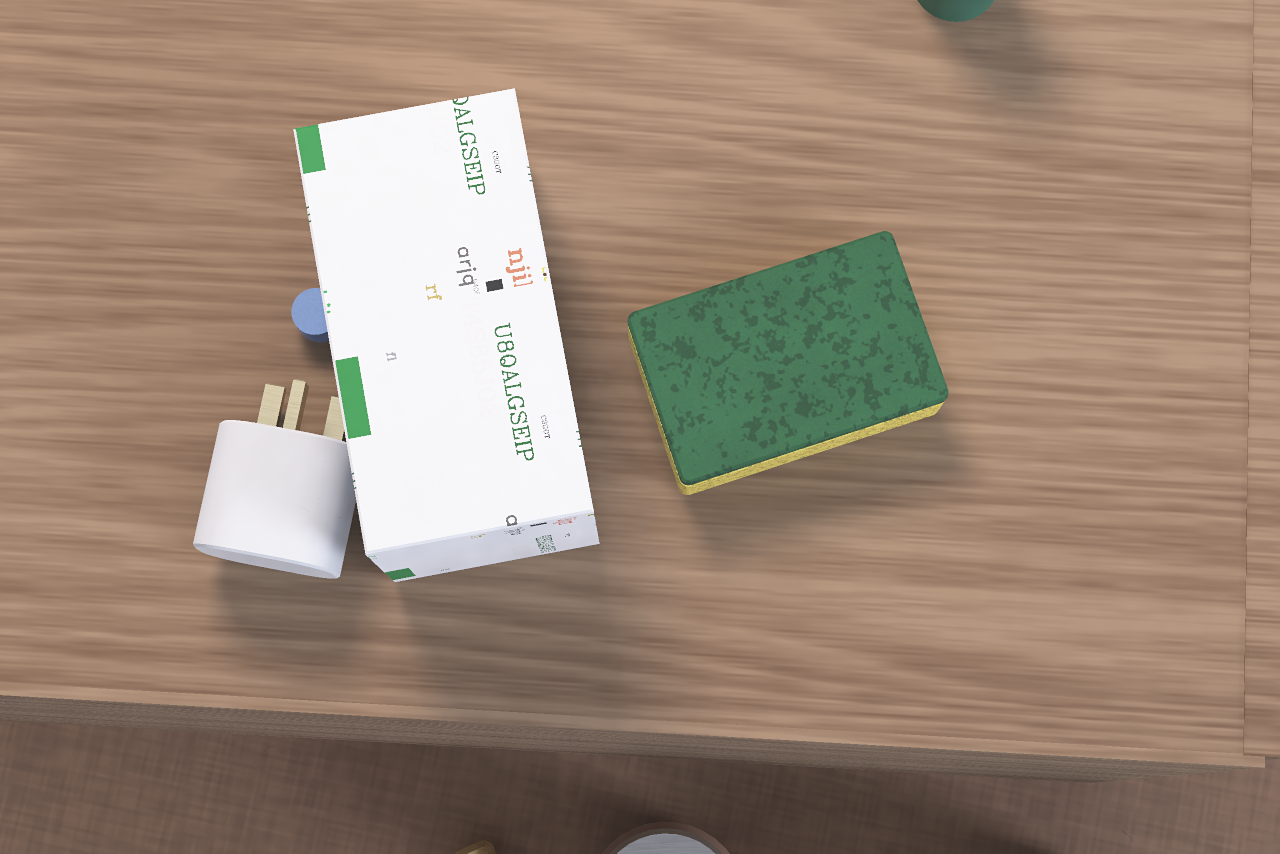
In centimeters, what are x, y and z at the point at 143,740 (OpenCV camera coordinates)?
(-22.4, 14.2, 105.4)

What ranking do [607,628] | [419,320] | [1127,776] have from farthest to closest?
[1127,776], [607,628], [419,320]

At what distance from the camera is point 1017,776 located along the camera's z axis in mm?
1014

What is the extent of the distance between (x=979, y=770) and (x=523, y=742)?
188 millimetres

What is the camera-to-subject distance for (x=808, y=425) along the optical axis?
741 millimetres

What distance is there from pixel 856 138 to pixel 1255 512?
18.1cm

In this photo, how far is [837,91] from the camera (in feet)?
2.59

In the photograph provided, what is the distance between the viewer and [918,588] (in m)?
0.76

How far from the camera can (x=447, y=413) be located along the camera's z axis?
689 mm

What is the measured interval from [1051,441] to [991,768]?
202 millimetres

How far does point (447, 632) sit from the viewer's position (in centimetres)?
76.0

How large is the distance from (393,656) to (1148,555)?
0.815 ft

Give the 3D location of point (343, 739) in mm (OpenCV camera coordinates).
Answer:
(-133, 140, 1045)

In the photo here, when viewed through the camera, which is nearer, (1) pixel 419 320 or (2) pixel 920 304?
(1) pixel 419 320

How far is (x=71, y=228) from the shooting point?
0.78 metres

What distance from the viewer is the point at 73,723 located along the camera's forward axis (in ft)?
3.41

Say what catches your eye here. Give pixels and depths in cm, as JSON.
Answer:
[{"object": "sponge", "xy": [786, 362], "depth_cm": 74.4}, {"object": "plug", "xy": [279, 490], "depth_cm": 72.7}]

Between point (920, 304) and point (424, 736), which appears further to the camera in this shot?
point (424, 736)
